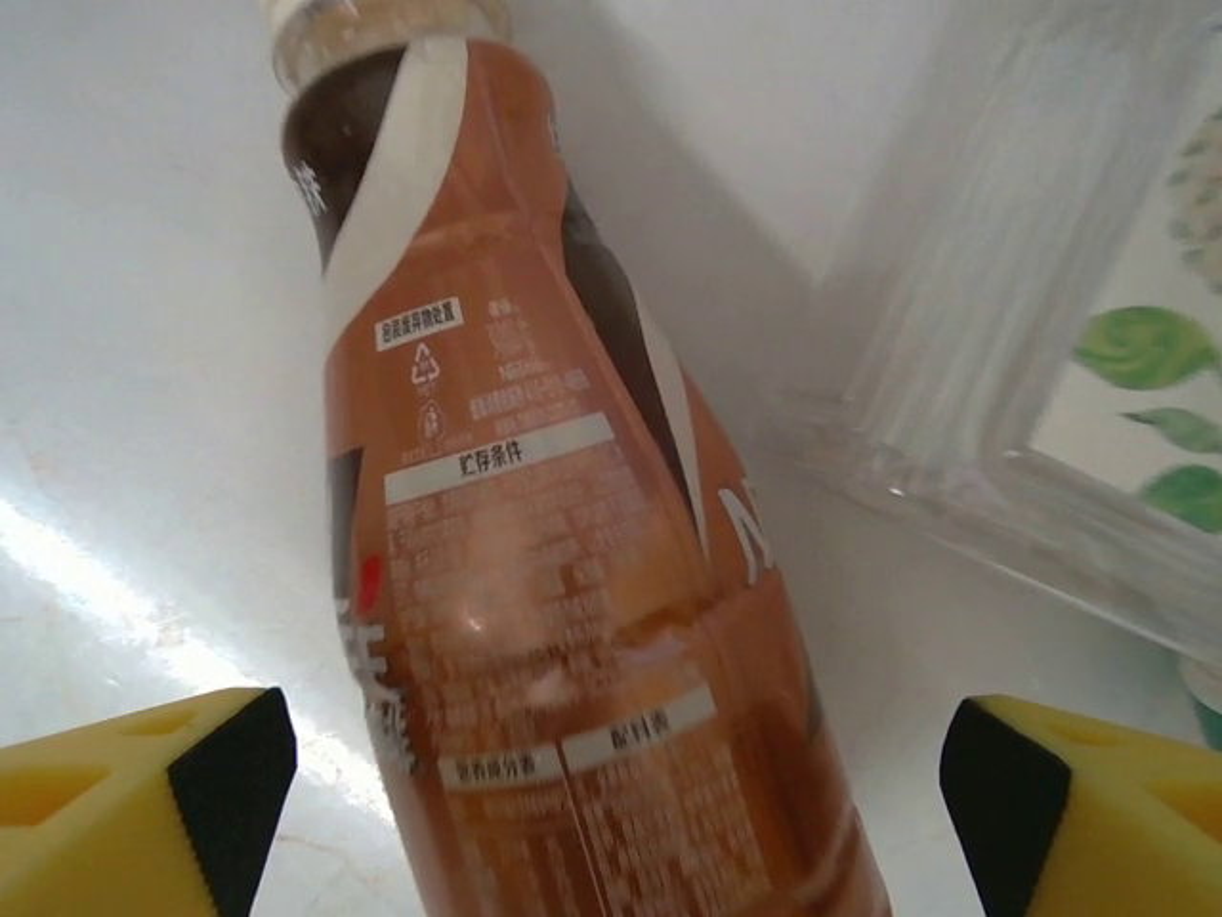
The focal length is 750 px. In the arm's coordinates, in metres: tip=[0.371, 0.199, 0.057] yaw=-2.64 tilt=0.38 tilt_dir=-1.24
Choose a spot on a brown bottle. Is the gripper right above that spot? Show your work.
Brown bottle: pixel (554, 574)
Where the gripper would land: (618, 726)
Error right in the image ≈ -0.008 m
Error up in the image ≈ 0.024 m
Image right, in the arm's axes = (cos(yaw), sin(yaw)) = (cos(-2.64), sin(-2.64)) = (-0.877, -0.481)
Image up, in the arm's axes = (-sin(yaw), cos(yaw)) = (0.481, -0.877)
Move = error right × image right + error up × image up = -0.008 × (-0.877, -0.481) + 0.024 × (0.481, -0.877) = (0.019, -0.017) m
Goal = tip + move = (0.371, 0.199) + (0.019, -0.017) = (0.390, 0.182) m
Distance to move = √(0.019² + (-0.017)²) = 0.025 m
Lined up (within 0.02 m)? 0.025 ≥ 0.02, so no
